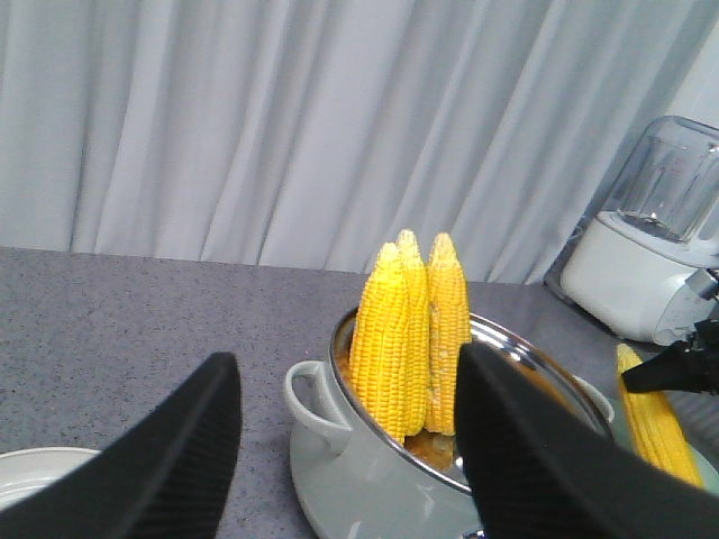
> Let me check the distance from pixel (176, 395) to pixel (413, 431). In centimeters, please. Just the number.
40.8
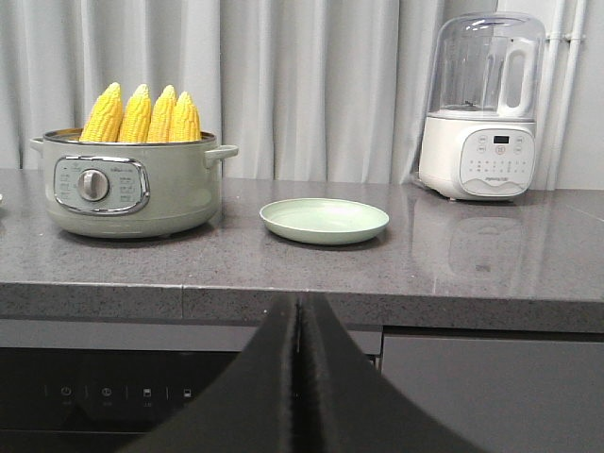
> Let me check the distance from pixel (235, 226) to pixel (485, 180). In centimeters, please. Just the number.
50.7
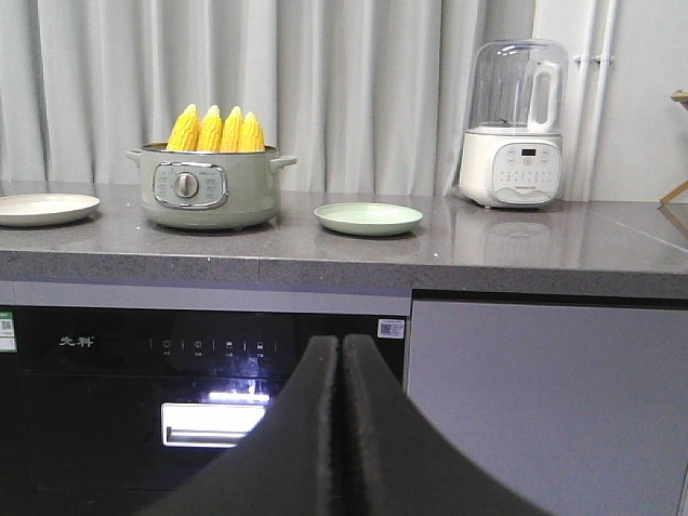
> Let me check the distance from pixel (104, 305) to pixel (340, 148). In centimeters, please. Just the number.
75.6
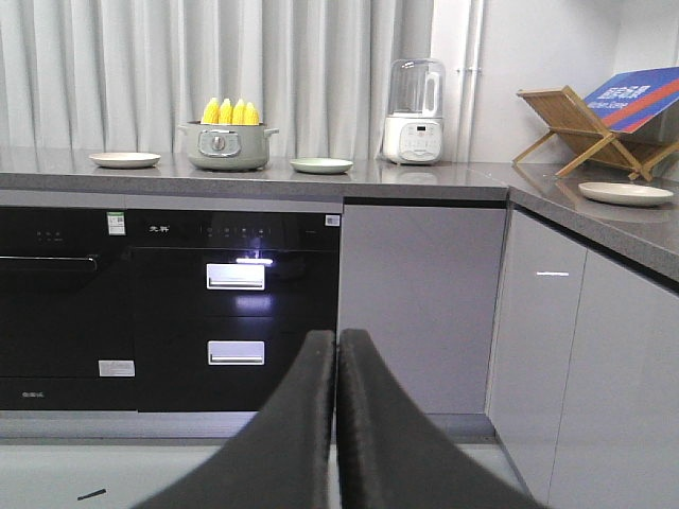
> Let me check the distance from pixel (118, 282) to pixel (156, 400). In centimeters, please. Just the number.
38.6
